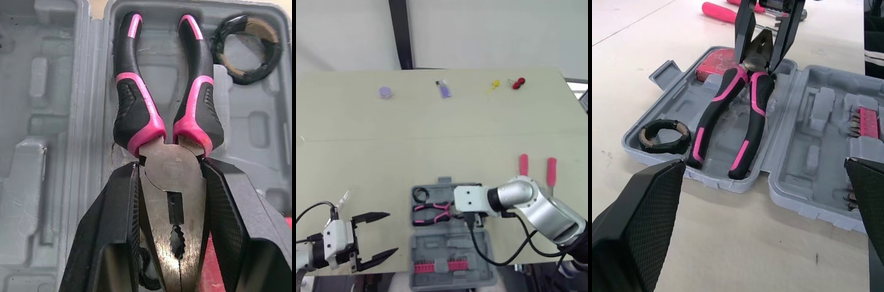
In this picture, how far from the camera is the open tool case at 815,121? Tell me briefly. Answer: 0.229 metres or so.
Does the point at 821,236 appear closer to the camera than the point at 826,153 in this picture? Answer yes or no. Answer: Yes.
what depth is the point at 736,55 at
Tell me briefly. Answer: About 0.227 metres from the camera.
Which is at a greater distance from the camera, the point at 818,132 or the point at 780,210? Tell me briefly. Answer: the point at 818,132
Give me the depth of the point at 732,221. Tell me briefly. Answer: About 0.175 metres from the camera.
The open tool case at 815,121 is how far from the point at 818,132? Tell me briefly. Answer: roughly 0.011 metres
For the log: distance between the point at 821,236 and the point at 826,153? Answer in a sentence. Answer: My estimate is 0.078 metres.
